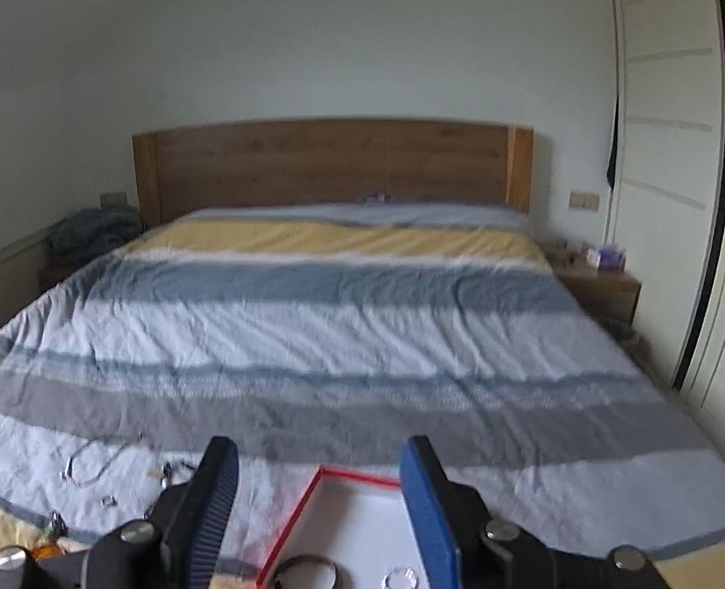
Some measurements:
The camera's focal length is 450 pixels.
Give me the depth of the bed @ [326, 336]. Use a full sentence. The picture puts the bed @ [326, 336] at a depth of 0.979 m.
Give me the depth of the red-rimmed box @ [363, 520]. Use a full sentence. The picture puts the red-rimmed box @ [363, 520] at a depth of 0.514 m.
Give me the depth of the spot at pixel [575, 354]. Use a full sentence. The picture puts the spot at pixel [575, 354] at a depth of 0.928 m.
